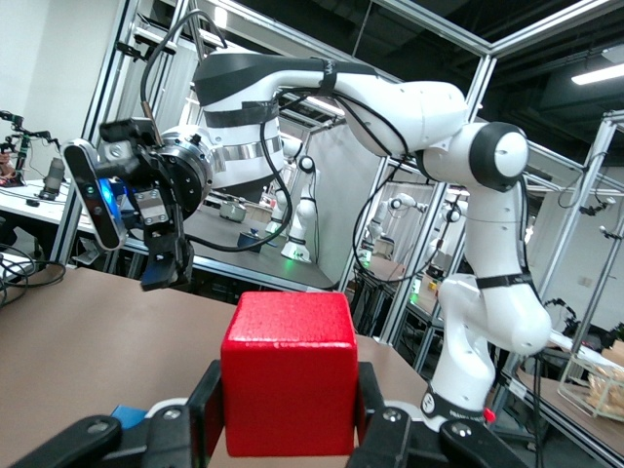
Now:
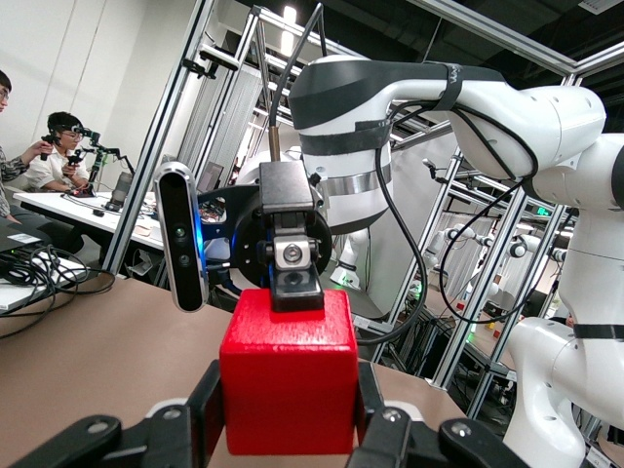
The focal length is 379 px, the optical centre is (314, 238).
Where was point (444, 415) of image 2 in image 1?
[391, 368]
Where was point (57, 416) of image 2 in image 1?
[32, 399]
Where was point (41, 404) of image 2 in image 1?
[14, 390]
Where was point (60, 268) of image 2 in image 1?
[5, 262]
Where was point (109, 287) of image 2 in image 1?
[61, 277]
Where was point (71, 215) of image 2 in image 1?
[3, 208]
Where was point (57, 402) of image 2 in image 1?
[29, 387]
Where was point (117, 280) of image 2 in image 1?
[68, 270]
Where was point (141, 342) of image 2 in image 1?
[103, 327]
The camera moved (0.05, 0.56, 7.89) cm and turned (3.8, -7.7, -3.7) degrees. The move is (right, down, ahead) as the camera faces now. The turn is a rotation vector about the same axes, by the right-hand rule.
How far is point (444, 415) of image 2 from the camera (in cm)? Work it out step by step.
Same point in image 1: (391, 368)
Lens distortion: small
With the camera's turn undone = (391, 368) rotated by (-3.8, 7.7, 3.7) degrees = (439, 409)
Disparity in y = 409 - 415 = -6 px, too small to triangulate
Depth: about 112.4 cm
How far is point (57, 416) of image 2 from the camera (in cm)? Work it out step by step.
Same point in image 1: (32, 399)
Lens distortion: small
With the camera's turn undone = (32, 399) rotated by (-3.8, 7.7, 3.7) degrees = (88, 398)
Disparity in x = 88 - 57 = 31 px
Pixels from centre = 88 - 314 = -226 px
Depth = (focal length * move right - pixels from centre * move ahead) / disparity = (379 * 0.05 - (-226) * 7.89) / 31 = (18.95 - (-1783.14)) / 31 = 1802.09 / 31 = 58.1 cm
